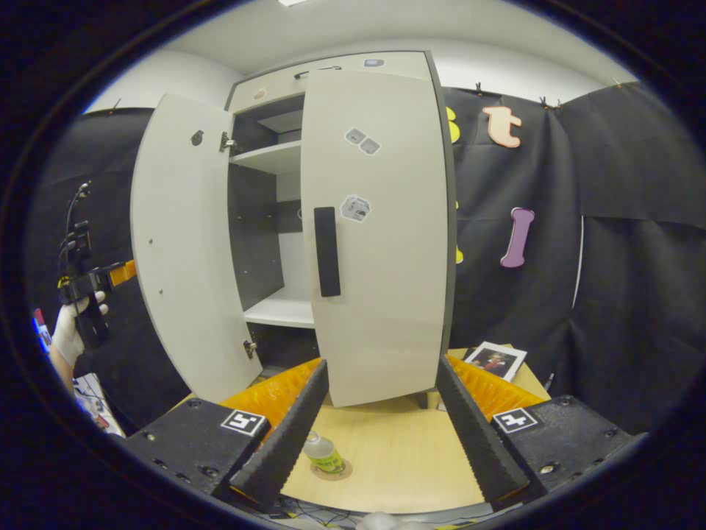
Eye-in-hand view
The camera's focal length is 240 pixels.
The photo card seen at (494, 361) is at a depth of 0.588 m.
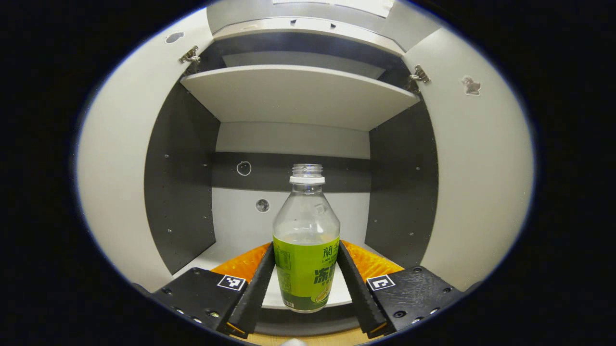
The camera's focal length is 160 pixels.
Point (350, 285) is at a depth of 0.079 m.
